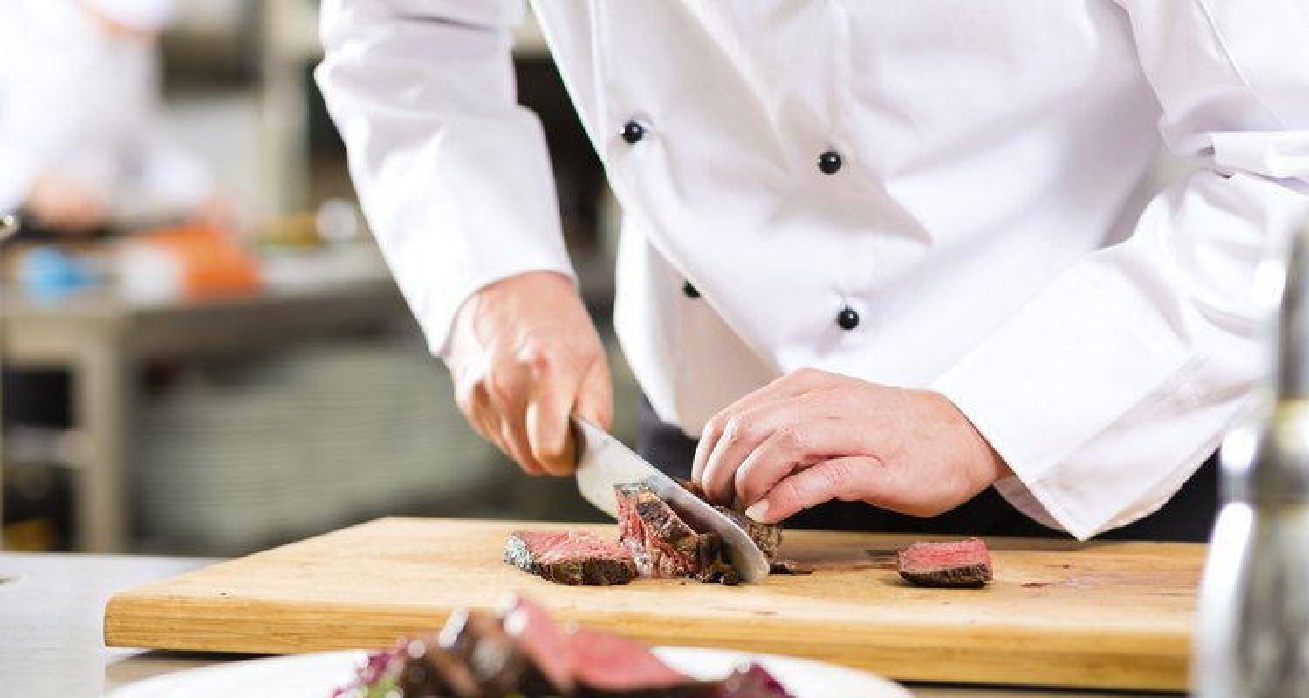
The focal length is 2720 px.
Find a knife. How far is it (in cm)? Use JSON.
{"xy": [636, 470], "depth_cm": 155.1}
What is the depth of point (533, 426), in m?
1.656
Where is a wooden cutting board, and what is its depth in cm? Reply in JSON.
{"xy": [777, 615], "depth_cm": 133.3}
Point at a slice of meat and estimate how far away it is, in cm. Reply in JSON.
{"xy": [571, 557], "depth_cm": 143.9}
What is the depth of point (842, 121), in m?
1.590
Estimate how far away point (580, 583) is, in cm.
143.4
